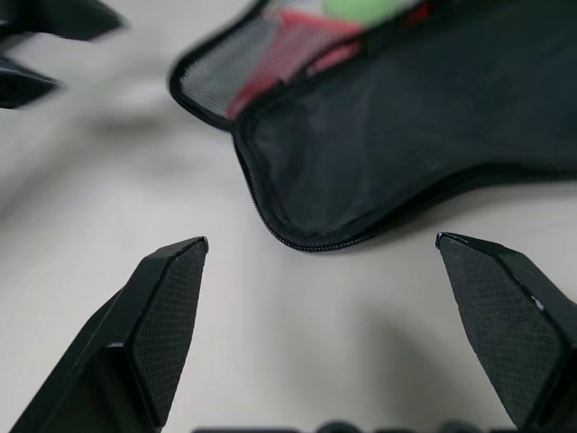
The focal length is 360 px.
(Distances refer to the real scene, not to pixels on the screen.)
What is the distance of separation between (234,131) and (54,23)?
0.410 ft

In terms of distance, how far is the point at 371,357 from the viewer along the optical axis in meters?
0.14

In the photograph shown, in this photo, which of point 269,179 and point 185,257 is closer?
point 185,257

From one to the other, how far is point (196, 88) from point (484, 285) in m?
0.23

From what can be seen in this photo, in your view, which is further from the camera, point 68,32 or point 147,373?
point 68,32

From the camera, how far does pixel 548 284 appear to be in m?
0.07

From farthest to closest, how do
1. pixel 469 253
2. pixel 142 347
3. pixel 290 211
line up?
pixel 290 211
pixel 469 253
pixel 142 347

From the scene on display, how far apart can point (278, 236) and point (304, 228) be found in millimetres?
15

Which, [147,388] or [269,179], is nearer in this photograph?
[147,388]

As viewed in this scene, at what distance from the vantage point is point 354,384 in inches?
5.36

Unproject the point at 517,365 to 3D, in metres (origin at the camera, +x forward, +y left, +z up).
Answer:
(0.070, -0.046, -0.030)

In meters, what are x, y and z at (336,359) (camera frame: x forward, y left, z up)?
(0.144, -0.021, -0.058)

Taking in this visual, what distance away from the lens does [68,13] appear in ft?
0.69

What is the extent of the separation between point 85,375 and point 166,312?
0.064ft

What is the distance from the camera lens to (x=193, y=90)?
0.26 meters

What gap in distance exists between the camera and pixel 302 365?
14.7 centimetres

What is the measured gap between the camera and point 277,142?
0.704ft

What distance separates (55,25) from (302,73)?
154 mm

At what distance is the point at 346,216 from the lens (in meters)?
0.17

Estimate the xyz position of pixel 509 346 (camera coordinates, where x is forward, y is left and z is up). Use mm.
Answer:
(72, -46, -27)

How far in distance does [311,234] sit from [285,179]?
41 mm

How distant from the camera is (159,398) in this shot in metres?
0.07

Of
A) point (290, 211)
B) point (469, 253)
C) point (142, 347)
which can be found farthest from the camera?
point (290, 211)
